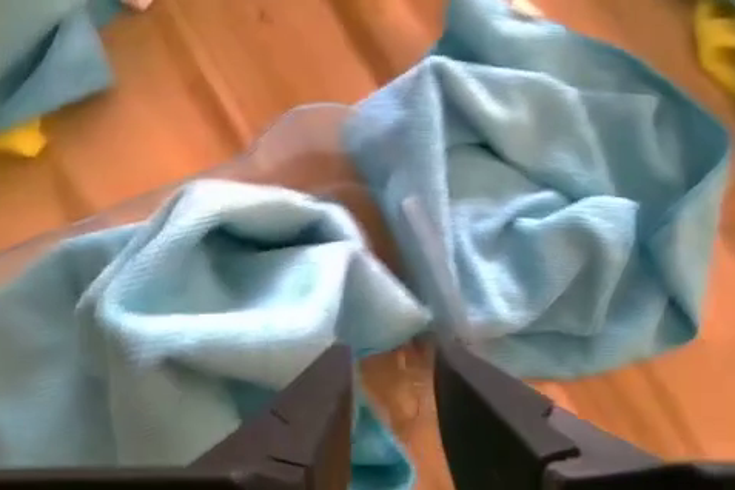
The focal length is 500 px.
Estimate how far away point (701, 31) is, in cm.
29.8
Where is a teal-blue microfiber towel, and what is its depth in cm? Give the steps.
Location: (530, 137)
Edge pixels: (390, 84), (700, 308)
Span in pixels = sqrt((700 - 390)^2 + (308 - 84)^2) = 382 px
Real span: about 21.0 cm
Distance from the camera = focal length * real span / span in pixels = 500 * 21.0 / 382 = 27.5 cm
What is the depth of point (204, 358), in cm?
15.7
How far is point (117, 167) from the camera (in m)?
0.300
